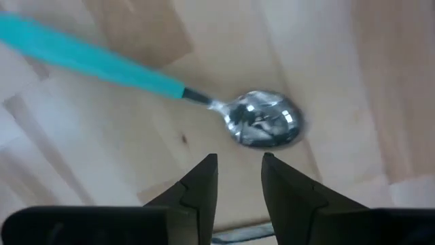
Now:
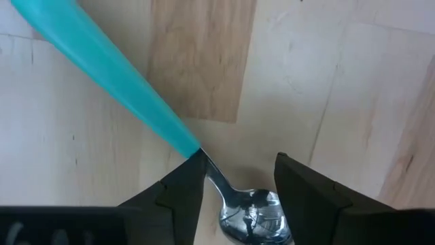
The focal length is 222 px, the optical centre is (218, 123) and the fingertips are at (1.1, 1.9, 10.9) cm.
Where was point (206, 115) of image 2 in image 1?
[171, 58]
